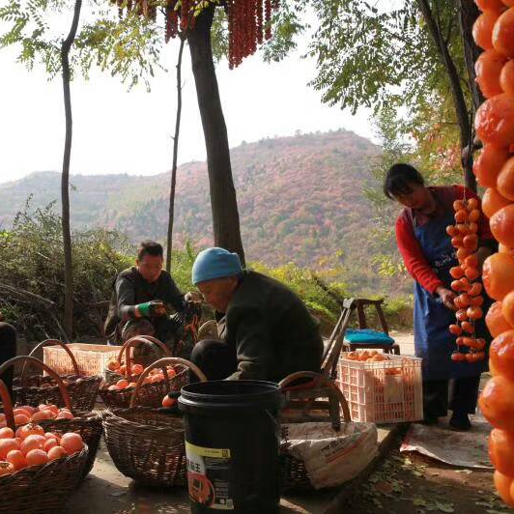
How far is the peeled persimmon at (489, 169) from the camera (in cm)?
181.8
